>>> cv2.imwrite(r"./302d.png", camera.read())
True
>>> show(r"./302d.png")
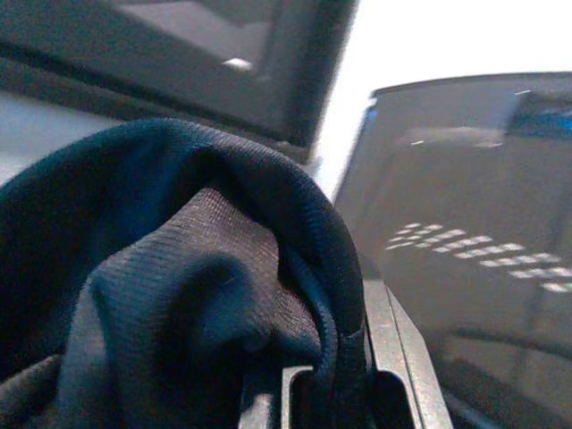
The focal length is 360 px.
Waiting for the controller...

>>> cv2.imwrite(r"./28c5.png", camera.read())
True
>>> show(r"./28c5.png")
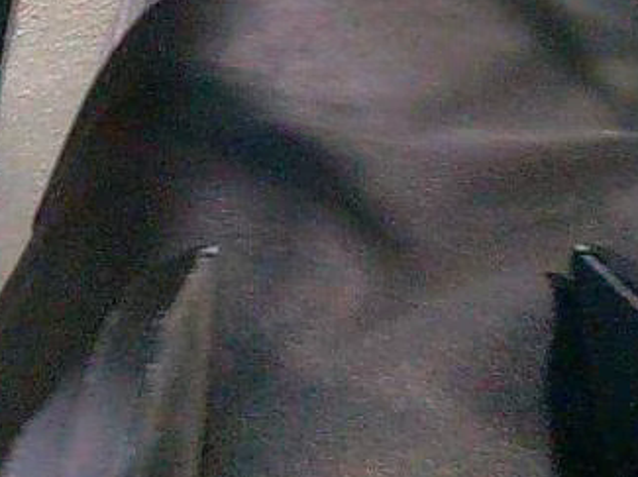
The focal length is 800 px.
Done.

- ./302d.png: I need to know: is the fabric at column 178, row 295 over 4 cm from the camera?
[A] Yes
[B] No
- [A] Yes
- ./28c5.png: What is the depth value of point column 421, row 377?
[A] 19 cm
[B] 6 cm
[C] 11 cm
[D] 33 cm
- [C] 11 cm
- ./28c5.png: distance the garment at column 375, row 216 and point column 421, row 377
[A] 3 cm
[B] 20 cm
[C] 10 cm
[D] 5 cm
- [A] 3 cm
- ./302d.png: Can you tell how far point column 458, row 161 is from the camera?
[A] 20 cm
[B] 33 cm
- [B] 33 cm
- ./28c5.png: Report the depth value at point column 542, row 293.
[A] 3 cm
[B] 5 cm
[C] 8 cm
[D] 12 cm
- [D] 12 cm
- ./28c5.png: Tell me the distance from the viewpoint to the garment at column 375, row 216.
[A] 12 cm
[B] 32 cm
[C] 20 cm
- [A] 12 cm
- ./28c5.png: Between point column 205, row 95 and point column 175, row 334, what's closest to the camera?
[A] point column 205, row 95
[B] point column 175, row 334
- [B] point column 175, row 334
